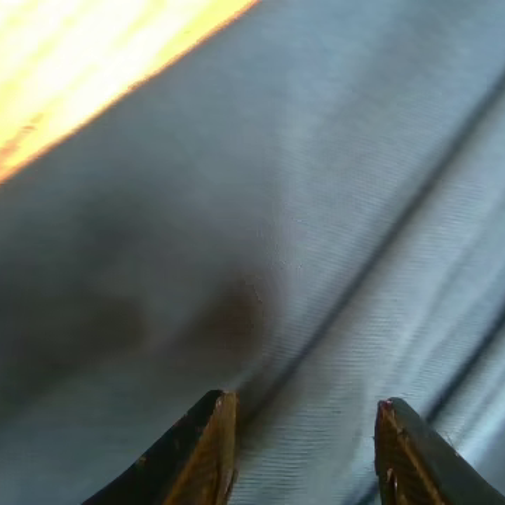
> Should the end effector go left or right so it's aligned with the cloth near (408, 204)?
Right.
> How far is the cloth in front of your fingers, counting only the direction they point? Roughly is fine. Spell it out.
Fifty-nine millimetres.
